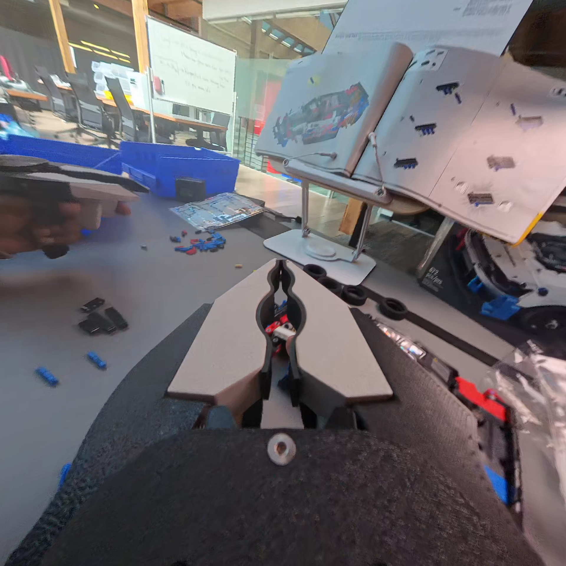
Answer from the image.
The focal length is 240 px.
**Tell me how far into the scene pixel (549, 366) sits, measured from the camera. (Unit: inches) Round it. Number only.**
9

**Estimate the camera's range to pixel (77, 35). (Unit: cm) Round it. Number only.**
473

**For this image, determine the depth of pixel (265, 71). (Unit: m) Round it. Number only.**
4.41

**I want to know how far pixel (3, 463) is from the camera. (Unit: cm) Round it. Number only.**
16

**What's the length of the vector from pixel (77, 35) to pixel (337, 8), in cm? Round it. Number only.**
517

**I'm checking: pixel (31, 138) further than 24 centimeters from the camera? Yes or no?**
yes

